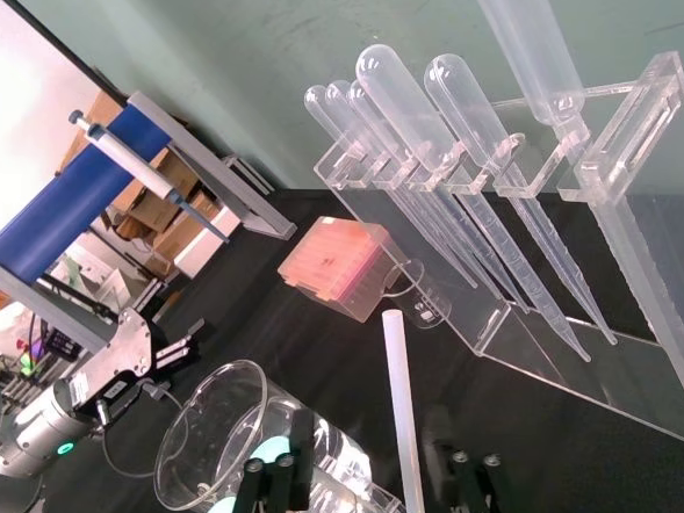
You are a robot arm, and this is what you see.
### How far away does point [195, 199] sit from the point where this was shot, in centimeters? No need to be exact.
179

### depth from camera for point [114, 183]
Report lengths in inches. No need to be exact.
23

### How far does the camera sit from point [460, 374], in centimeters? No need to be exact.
33

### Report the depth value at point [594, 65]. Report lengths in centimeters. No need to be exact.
57

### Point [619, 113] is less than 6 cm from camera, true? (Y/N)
N

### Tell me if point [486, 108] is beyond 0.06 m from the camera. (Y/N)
Y

